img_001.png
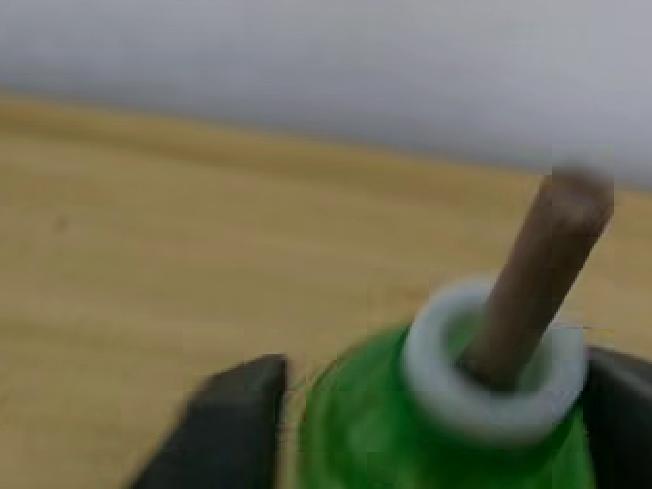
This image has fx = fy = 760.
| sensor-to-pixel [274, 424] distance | 0.08 m |
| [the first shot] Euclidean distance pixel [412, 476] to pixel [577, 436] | 0.02 m |
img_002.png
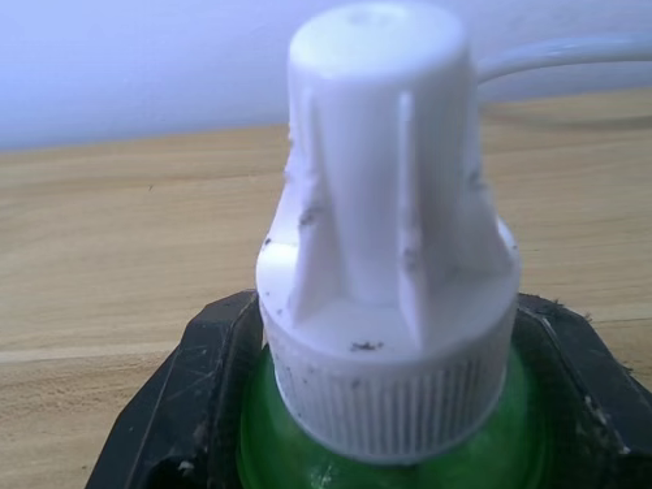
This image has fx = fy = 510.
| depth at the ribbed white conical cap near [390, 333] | 0.06 m |
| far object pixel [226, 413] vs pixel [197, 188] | pixel [197, 188] |
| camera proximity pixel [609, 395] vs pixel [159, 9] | pixel [609, 395] |
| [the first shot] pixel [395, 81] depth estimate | 0.26 m |
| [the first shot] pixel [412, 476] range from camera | 0.09 m |
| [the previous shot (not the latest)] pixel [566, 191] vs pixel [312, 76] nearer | pixel [566, 191] |
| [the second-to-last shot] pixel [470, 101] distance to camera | 0.27 m |
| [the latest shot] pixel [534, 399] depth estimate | 0.07 m |
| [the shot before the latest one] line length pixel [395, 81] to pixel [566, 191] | 0.20 m |
